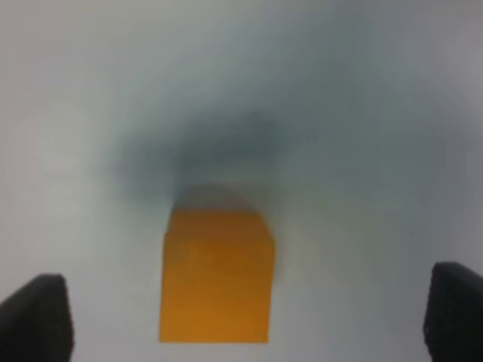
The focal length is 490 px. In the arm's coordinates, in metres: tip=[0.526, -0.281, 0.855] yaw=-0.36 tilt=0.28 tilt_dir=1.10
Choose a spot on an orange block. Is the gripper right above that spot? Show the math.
Orange block: at (217, 272)
Spot straight below the gripper: (224, 239)
Offset right in the image: about -0.002 m
Offset up in the image: about -0.011 m
Image right, in the arm's axes = (cos(yaw), sin(yaw)) = (cos(-0.36), sin(-0.36)) = (0.936, -0.352)
Image up, in the arm's axes = (-sin(yaw), cos(yaw)) = (0.352, 0.936)
Move = offset right * image right + offset up * image up = -0.002 * (0.936, -0.352) + (-0.011) * (0.352, 0.936) = (-0.006, -0.010) m
Goal = tip + move = (0.526, -0.281) + (-0.006, -0.010) = (0.520, -0.291) m
Length of the move = sqrt((-0.006)^2 + (-0.010)^2) = 0.012 m
Lined up (within 0.02 m)? 0.012 < 0.02, so yes
